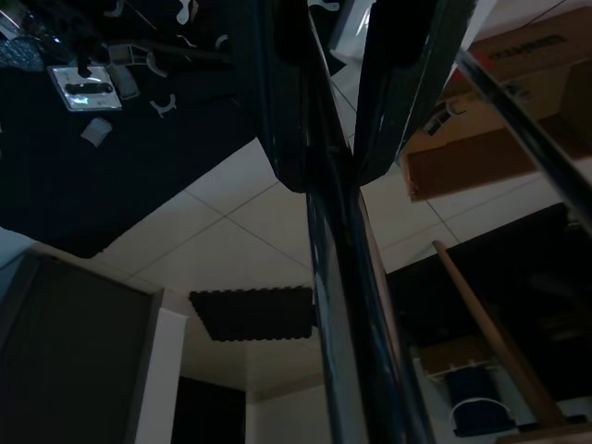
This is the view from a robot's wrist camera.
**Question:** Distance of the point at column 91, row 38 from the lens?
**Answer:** It's 63.1 centimetres away.

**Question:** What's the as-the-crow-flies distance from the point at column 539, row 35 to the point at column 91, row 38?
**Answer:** About 81.7 centimetres apart.

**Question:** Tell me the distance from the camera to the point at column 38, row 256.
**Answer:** Roughly 113.6 centimetres from the viewpoint.

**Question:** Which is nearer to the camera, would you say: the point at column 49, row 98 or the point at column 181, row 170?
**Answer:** The point at column 49, row 98 is closest.

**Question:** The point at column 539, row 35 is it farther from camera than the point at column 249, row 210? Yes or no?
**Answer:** no

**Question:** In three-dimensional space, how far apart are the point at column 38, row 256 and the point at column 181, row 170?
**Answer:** Looks like 60.6 centimetres.

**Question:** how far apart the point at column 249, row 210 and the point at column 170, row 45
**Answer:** The distance is about 49.8 centimetres.

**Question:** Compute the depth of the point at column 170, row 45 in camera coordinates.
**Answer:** The camera is 67.3 centimetres from the point at column 170, row 45.

